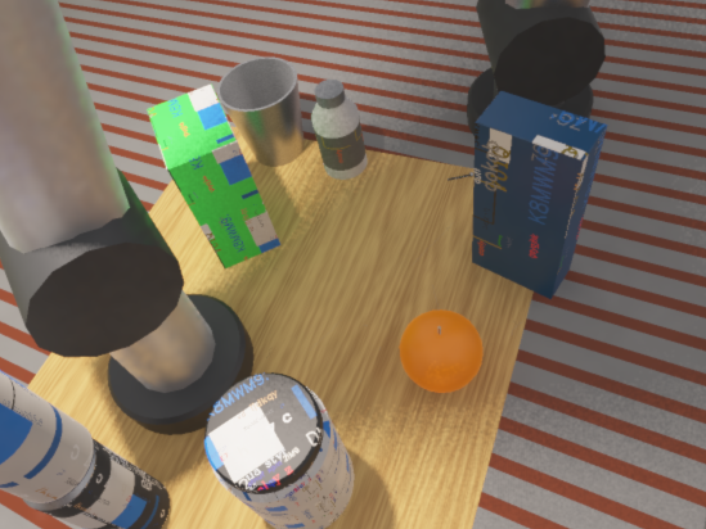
how far apart the bottle near (338, 131) and point (439, 206)
[A] 3.1 inches
[B] 5.2 inches
[C] 1.8 inches
Answer: B
Is the bottle near (338, 131) nearer to the camera than point (576, 207), or the other way round?
[A] point (576, 207)
[B] the bottle near (338, 131)
Answer: A
distance camera the jar near (279, 453)
[A] 7.9 inches
[B] 2.2 inches
[C] 4.2 inches
[D] 14.9 inches
Answer: D
If I'm looking through this camera, how far away is the box near (531, 189)?
[A] 18.1 inches
[B] 9.1 inches
Answer: A
Tell me the distance between the box near (531, 189) and the jar near (279, 453).
[A] 10.5 inches
[B] 5.9 inches
[C] 1.9 inches
[D] 3.3 inches
Answer: A
At what distance from the camera does point (72, 286) appear?
[A] 7.1 inches
[B] 20.0 inches
[C] 14.1 inches
[D] 10.0 inches
Answer: C
What's the distance to point (122, 406) from the camera position?
[A] 20.6 inches
[B] 34.3 inches
Answer: A
Determine the distance from point (328, 89) to point (120, 144).
[A] 22.6 inches
[B] 12.8 inches
[C] 70.1 inches
[D] 39.8 inches
Answer: B
